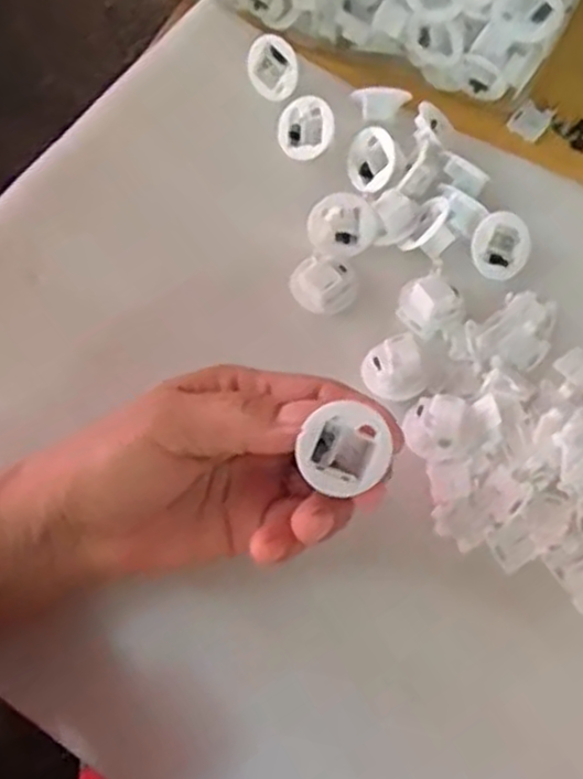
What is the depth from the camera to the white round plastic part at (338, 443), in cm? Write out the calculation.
Edge pixels: (294, 450), (394, 450)
True size parallel to the image plane ≈ 3.6 cm
Apparent size = 394 - 294 = 100 px
Focal length ≈ 810 px
Depth = focal length * true size / apparent size = 810 * 3.6 / 100 = 29.2 cm
